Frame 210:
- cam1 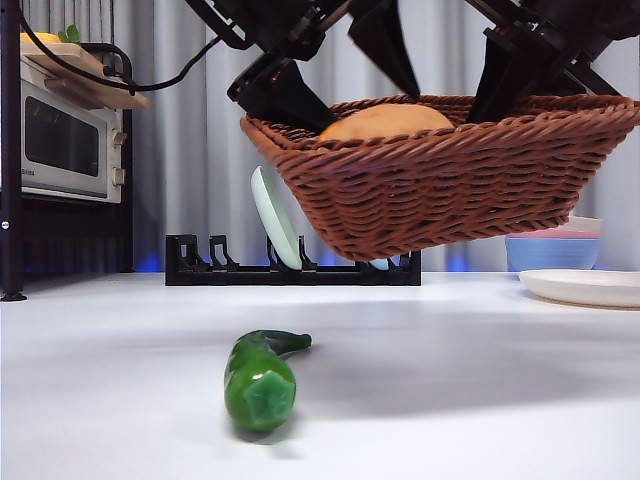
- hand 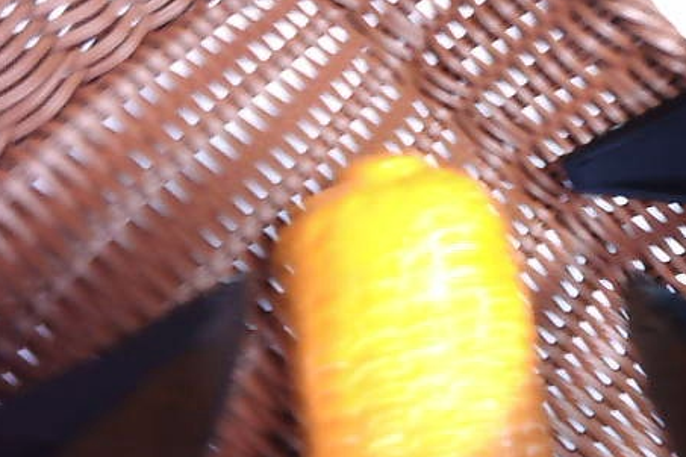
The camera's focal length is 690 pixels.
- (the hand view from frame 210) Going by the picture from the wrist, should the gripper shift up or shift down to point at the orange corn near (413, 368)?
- Down, as the camera sees it.
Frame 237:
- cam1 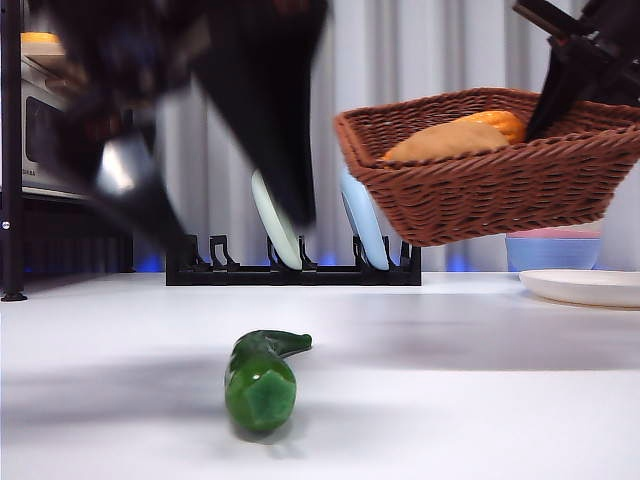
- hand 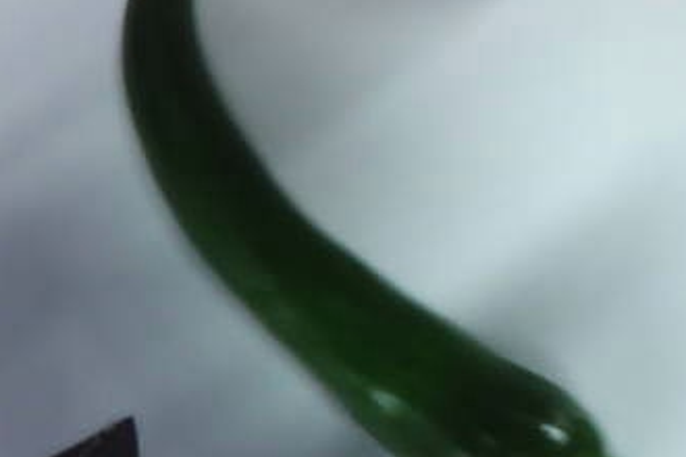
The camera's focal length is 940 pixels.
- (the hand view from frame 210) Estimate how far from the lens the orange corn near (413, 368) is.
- I'd estimate 0.161 metres.
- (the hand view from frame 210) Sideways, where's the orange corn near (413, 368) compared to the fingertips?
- For the orange corn near (413, 368): 0.006 metres to the left.
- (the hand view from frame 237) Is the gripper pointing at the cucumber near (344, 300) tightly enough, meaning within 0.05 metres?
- Yes
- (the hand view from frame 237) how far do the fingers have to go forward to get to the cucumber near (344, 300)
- 0.060 metres forward.
